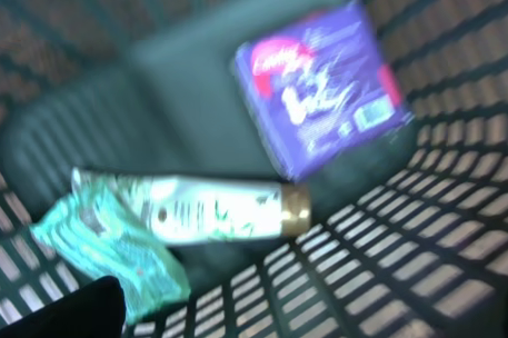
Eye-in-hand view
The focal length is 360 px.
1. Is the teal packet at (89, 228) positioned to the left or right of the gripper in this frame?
left
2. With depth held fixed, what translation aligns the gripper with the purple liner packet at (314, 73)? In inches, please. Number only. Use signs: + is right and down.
(0.2, -0.4)
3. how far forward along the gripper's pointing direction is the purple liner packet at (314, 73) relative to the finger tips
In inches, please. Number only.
9.5
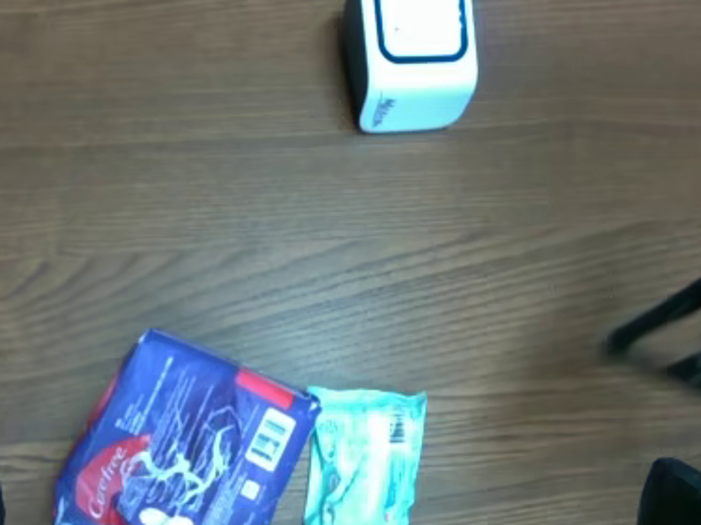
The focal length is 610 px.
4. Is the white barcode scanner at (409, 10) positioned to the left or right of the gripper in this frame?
right
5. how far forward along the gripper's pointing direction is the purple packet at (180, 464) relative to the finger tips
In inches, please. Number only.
7.5
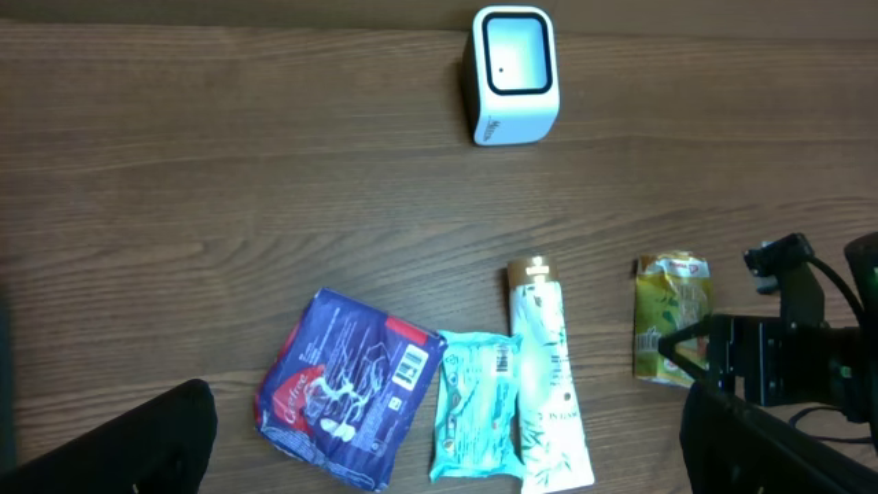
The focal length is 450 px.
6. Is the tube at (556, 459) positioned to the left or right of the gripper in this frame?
right
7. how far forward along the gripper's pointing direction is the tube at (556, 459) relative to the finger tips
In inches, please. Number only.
7.8
